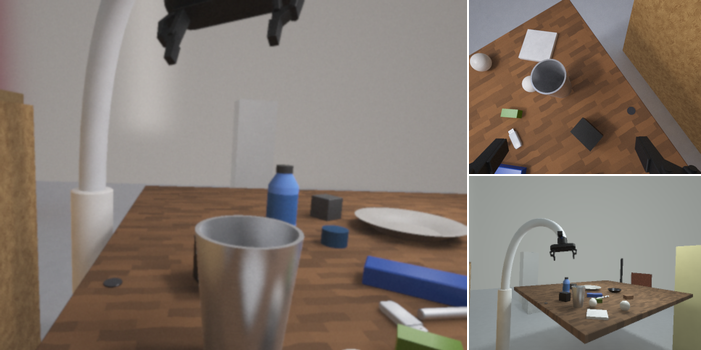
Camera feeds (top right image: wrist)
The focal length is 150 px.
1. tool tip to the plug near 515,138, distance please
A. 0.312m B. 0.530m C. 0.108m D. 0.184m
A
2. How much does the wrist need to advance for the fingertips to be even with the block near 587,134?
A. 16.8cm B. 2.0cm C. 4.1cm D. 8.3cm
A
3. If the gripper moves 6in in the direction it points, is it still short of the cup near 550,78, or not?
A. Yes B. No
A
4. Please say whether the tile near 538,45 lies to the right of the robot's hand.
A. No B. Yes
A
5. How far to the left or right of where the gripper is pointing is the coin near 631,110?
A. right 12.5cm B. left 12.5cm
A
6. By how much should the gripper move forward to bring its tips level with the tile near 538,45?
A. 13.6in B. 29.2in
A
